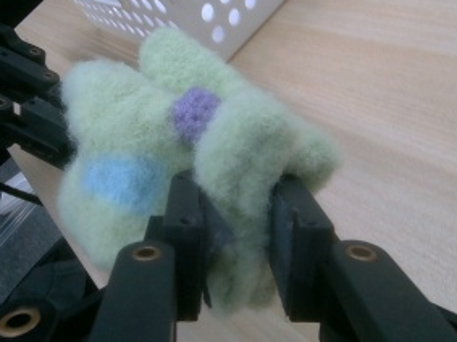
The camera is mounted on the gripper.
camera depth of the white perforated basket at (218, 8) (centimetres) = 20
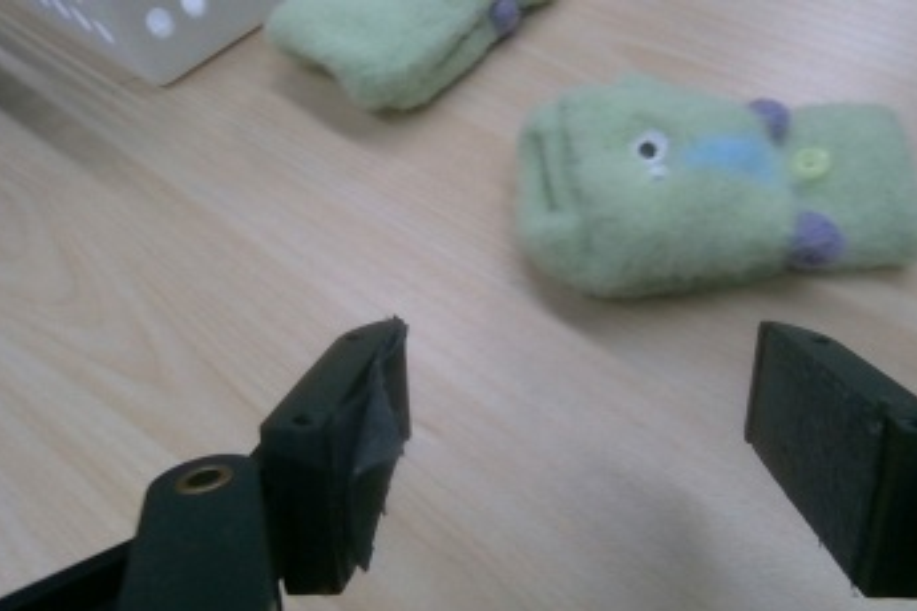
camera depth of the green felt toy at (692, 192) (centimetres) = 15
